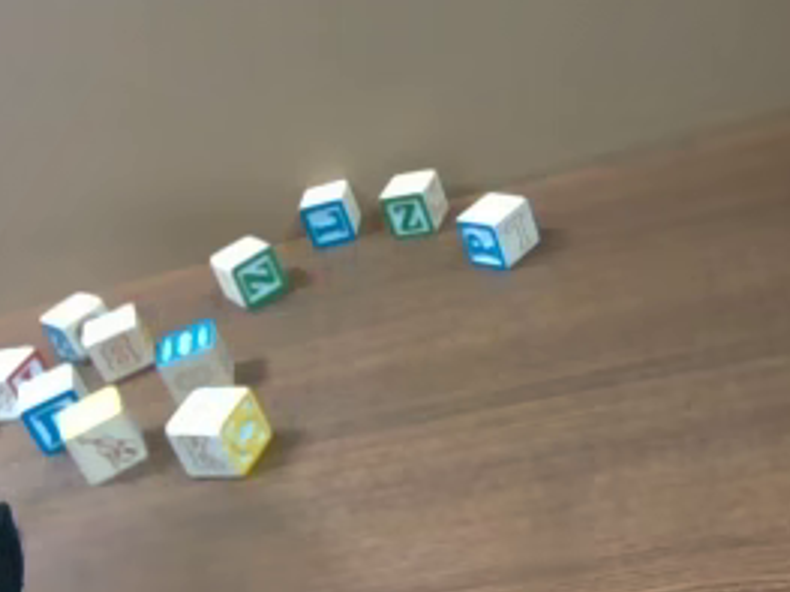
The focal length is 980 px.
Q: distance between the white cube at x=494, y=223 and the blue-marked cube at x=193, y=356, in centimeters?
16.9cm
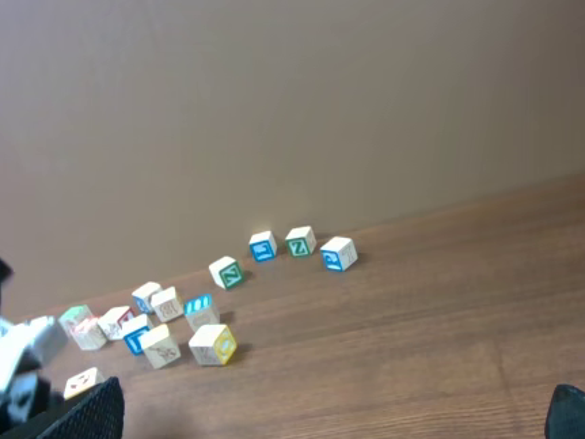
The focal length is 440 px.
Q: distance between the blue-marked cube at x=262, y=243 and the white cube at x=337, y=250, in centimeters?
14.1cm
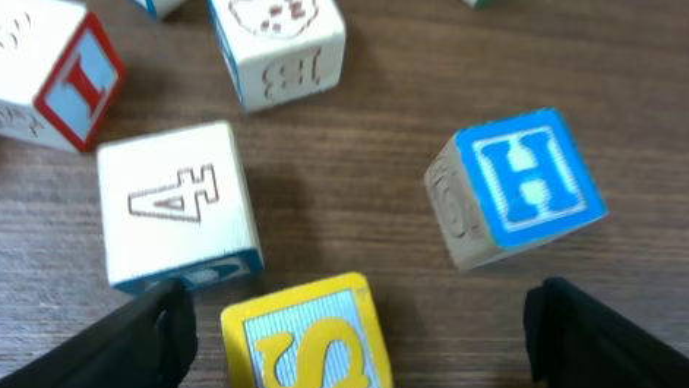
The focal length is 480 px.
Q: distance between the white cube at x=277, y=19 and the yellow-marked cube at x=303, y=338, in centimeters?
7.7cm
